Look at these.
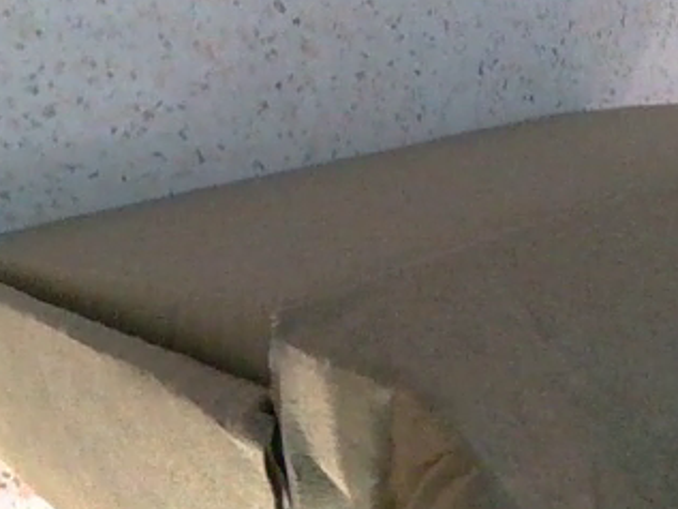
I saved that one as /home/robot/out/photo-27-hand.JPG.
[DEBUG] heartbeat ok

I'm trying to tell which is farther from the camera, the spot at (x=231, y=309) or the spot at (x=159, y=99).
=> the spot at (x=159, y=99)
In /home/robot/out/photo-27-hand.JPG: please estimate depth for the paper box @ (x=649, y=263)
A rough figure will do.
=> about 0.12 m
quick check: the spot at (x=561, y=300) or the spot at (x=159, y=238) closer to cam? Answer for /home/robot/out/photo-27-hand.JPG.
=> the spot at (x=561, y=300)
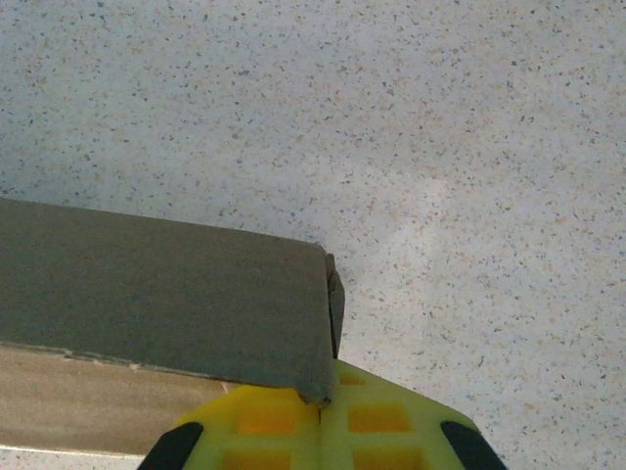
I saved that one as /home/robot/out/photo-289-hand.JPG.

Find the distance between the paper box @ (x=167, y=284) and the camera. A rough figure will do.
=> about 0.11 m
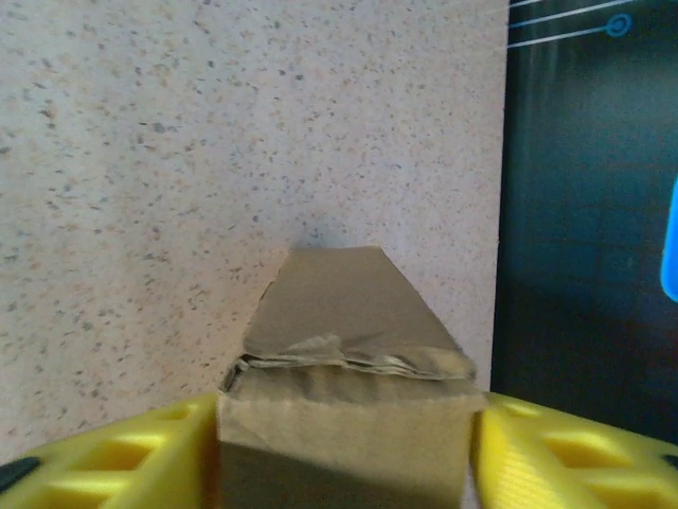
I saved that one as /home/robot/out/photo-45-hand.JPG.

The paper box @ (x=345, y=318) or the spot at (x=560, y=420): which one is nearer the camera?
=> the spot at (x=560, y=420)
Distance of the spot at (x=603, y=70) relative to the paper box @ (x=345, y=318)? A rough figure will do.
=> about 0.40 m
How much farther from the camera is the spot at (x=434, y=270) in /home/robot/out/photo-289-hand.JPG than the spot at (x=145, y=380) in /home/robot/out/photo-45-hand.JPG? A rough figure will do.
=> 0.08 m
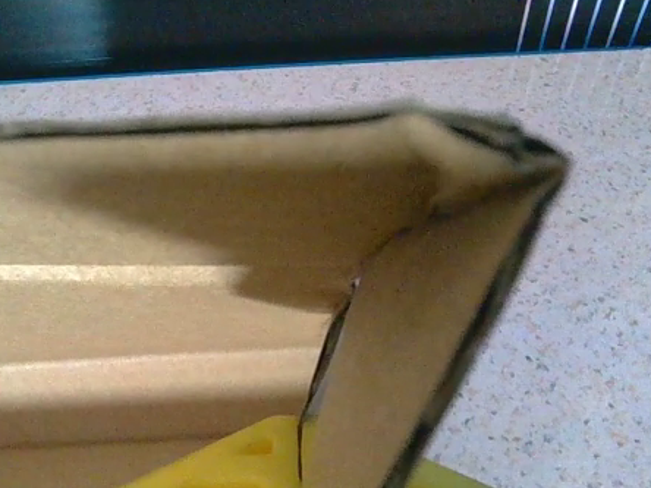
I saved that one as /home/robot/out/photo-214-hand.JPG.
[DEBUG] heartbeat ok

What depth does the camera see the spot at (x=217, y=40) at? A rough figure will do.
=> about 0.47 m
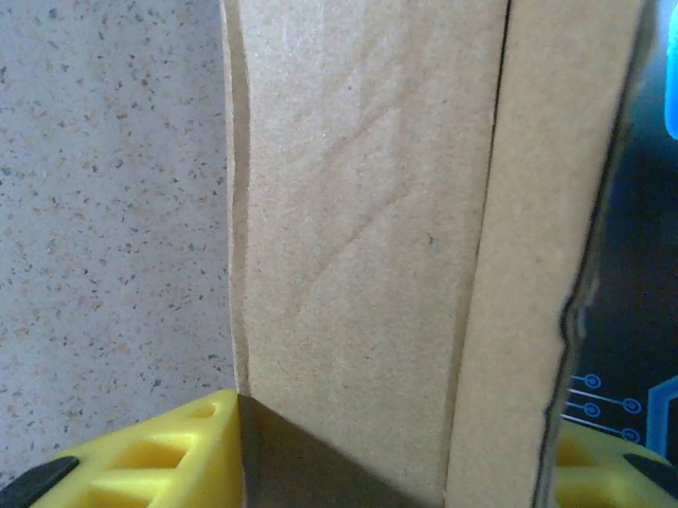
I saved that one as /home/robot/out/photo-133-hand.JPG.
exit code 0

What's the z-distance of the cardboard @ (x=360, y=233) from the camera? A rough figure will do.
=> about 0.07 m
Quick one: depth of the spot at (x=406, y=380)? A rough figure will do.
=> about 0.07 m
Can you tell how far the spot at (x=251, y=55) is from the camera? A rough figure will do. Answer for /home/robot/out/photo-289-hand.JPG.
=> about 0.26 m
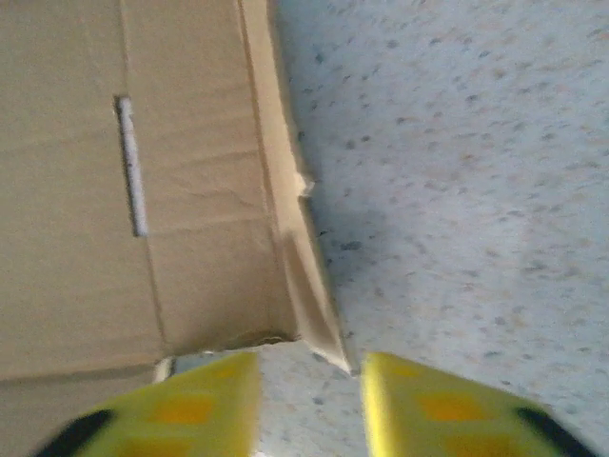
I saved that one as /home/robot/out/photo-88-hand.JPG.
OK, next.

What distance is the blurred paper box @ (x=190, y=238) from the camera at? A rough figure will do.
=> about 0.15 m
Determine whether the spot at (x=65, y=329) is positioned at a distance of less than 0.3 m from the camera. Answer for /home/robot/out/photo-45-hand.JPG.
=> yes
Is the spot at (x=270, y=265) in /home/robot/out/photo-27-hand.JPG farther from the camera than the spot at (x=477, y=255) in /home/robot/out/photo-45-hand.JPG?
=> no
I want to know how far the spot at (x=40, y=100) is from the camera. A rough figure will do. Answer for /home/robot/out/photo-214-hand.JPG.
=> about 0.44 m
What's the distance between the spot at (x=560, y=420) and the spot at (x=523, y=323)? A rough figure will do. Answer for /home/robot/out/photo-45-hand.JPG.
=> about 0.44 m
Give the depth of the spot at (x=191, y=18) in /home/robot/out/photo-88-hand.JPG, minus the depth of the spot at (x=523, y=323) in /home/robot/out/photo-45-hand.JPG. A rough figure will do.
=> -0.32 m
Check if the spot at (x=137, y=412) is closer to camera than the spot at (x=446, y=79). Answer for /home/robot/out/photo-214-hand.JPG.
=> yes
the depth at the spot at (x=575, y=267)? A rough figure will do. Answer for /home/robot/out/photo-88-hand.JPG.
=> about 0.13 m
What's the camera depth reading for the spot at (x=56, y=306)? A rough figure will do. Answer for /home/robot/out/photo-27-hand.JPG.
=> about 0.16 m
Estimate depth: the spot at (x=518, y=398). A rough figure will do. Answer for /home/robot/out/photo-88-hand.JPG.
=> about 0.07 m
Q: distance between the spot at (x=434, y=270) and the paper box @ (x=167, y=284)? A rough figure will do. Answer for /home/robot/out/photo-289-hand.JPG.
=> about 0.20 m
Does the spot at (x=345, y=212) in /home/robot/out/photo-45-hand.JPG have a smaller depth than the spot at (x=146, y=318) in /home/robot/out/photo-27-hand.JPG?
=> no
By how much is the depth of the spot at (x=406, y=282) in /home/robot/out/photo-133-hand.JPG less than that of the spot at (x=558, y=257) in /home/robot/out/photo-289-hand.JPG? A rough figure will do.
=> 0.20 m
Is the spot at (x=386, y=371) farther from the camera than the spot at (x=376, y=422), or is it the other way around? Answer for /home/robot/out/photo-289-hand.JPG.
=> the spot at (x=386, y=371)
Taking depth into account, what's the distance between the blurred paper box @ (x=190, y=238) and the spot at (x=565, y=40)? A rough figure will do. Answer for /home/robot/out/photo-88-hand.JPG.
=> about 0.16 m
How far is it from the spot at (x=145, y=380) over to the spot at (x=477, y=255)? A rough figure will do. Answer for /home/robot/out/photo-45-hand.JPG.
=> about 0.32 m
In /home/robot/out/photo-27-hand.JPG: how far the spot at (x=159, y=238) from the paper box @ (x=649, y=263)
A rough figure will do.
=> about 0.10 m
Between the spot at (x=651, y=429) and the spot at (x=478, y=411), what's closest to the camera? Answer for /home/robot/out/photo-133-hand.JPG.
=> the spot at (x=478, y=411)
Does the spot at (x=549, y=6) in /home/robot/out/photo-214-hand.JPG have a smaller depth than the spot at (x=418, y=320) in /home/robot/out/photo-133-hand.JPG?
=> no
